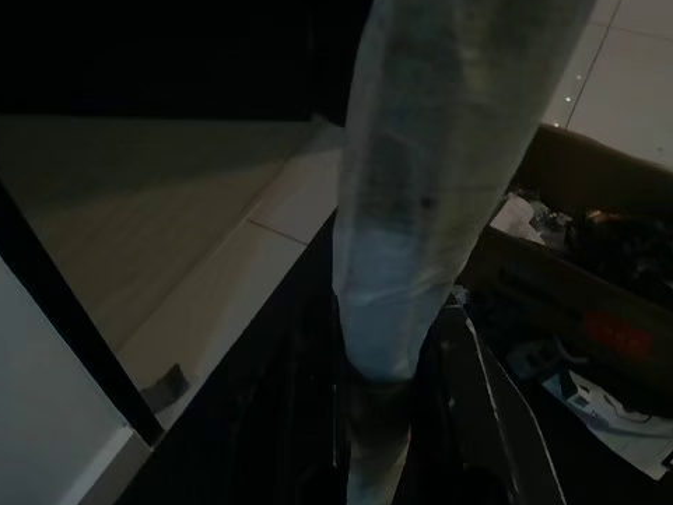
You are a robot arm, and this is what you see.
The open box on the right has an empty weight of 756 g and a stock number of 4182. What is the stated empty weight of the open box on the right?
756 g
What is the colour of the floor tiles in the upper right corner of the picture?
White or light grey
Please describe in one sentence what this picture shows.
The picture shows a dimly lit indoor scene in which a long, pale, wrapped-looking object extends down the centre, with an open box of assorted items and some printed paper on the right and a tiled floor behind.
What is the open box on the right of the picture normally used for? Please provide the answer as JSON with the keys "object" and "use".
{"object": "open box", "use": "storing or transporting items"}
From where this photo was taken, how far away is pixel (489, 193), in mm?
around 62 mm
